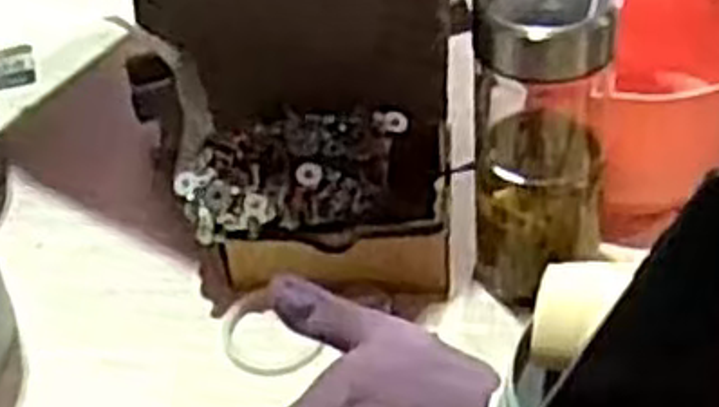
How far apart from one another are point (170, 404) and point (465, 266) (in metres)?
0.204

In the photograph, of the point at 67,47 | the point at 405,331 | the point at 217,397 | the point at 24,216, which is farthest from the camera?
the point at 67,47

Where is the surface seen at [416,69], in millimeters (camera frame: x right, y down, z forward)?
(34, -81, 727)

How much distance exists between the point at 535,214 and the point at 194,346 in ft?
0.704

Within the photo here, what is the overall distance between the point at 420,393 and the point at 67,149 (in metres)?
0.385

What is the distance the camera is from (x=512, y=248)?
697 mm

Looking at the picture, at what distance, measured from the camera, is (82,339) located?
713 mm

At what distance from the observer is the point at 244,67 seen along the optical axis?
0.733m

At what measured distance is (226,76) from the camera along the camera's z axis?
73.8cm

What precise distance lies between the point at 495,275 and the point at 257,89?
184 mm

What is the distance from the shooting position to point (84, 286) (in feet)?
2.449

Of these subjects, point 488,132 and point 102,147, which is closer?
point 488,132

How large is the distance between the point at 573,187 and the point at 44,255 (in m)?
0.341

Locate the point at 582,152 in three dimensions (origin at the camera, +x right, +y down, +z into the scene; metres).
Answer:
(0.120, -0.027, 0.653)

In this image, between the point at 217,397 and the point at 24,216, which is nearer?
the point at 217,397

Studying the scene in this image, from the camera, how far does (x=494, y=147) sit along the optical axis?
68.0 cm

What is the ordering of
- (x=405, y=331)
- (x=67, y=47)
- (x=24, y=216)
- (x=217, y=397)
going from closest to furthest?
(x=405, y=331)
(x=217, y=397)
(x=24, y=216)
(x=67, y=47)

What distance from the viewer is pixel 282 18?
2.354 ft

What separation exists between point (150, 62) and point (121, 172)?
7.9 cm

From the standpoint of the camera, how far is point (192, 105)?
720 millimetres

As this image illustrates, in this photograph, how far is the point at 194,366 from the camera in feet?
2.279

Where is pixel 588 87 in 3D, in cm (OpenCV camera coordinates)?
(11.7, -5.9, 62.6)

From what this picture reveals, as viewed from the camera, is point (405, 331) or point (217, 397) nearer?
point (405, 331)
